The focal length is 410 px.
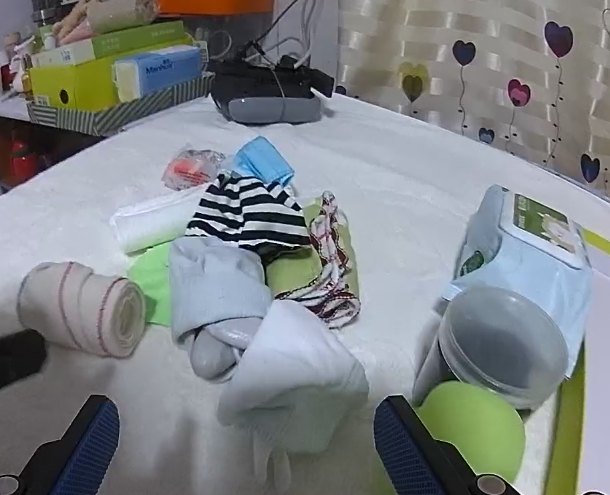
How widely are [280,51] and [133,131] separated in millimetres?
501

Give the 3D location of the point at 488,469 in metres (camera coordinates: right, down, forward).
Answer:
(0.070, 0.076, 0.123)

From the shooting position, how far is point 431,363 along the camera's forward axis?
197 mm

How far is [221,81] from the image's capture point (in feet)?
1.68

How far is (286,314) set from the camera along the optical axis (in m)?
0.18

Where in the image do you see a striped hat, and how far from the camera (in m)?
(249,215), 0.232 m

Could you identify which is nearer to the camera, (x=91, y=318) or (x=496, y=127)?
(x=91, y=318)

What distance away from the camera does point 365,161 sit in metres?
0.45

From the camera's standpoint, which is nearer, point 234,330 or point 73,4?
point 234,330

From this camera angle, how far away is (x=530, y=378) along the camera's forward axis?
0.16 meters

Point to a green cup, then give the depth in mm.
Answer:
(473,435), 133 mm

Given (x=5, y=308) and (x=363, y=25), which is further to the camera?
(x=363, y=25)

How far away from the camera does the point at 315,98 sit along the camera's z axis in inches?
21.25

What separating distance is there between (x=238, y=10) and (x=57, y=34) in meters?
0.46

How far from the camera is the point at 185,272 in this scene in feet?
0.67

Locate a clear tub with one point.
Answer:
(503,345)

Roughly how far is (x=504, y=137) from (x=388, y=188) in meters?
0.44

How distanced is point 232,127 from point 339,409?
0.41 m

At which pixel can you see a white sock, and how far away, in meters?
[299, 379], 0.158 meters

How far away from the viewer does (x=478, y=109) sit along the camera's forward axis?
2.220 feet

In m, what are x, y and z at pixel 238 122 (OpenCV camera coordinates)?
(-0.083, -0.166, 0.520)

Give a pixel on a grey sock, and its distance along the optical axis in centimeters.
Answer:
[216, 292], 20.0 centimeters
